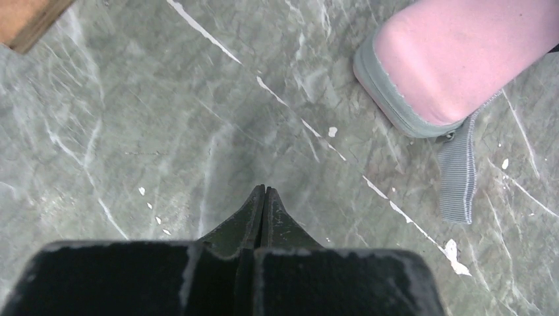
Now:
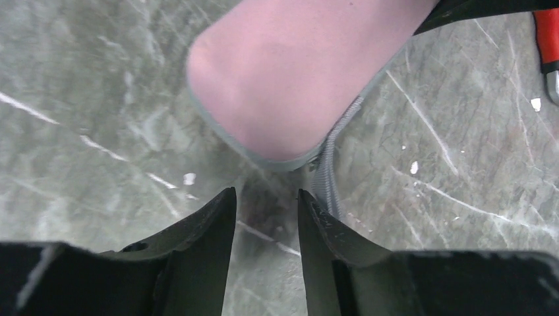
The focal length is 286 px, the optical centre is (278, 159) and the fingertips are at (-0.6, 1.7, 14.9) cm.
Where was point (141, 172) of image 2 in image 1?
[296, 118]
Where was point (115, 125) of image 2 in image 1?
[284, 74]
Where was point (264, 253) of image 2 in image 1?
[377, 207]
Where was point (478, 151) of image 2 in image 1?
[558, 162]
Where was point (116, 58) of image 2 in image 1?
[295, 21]
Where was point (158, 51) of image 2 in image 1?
[328, 22]
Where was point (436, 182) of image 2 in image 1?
[521, 180]
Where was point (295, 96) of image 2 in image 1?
[466, 74]
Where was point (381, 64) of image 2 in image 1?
[526, 66]
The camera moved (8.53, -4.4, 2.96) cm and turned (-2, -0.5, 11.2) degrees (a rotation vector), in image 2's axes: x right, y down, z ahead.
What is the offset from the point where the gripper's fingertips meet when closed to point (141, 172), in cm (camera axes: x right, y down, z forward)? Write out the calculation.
Match in image 1: (296, 118)
Lens distortion: small
Without the rotation = (296, 118) rotated by (2, 0.5, -11.2) degrees = (289, 105)
Shift in x = 289 - 141 = 148 px
Pixels from centre = 289 - 278 = 11 px
Depth = (focal length * move right - pixels from centre * move ahead) / shift = (286 * 8.53 - 11 * 2.96) / 148 = (2439.58 - 32.56) / 148 = 2407.02 / 148 = 16.3 cm
Right of the camera = (x - centre x) * depth / focal length = (141 - 278) * 16.3 / 286 = -7.8 cm
Down from the camera = (y - centre y) * depth / focal length = (172 - 159) * 16.3 / 286 = 0.7 cm
Offset = (right, down, depth) - fingertips = (-7.8, 0.7, 16.3) - (-0.6, 1.7, 14.9) = (-7.2, -1.0, 1.4) cm
If I closed now, would that point be between the fingertips? no
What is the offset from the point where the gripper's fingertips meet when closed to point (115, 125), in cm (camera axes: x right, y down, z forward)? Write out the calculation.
Match in image 1: (284, 74)
Lens distortion: small
Without the rotation = (284, 74) rotated by (2, 0.5, -11.2) degrees = (269, 63)
Shift in x = 269 - 115 = 154 px
Pixels from centre = 269 - 278 = -9 px
Depth = (focal length * move right - pixels from centre * move ahead) / shift = (286 * 8.53 - (-9) * 2.96) / 154 = (2439.58 - (-26.64)) / 154 = 2466.22 / 154 = 16.0 cm
Right of the camera = (x - centre x) * depth / focal length = (115 - 278) * 16.0 / 286 = -9.1 cm
Down from the camera = (y - centre y) * depth / focal length = (125 - 159) * 16.0 / 286 = -1.9 cm
Offset = (right, down, depth) - fingertips = (-9.1, -1.9, 16.0) - (-0.6, 1.7, 14.9) = (-8.5, -3.6, 1.1) cm
If I closed now, would that point be between the fingertips? no
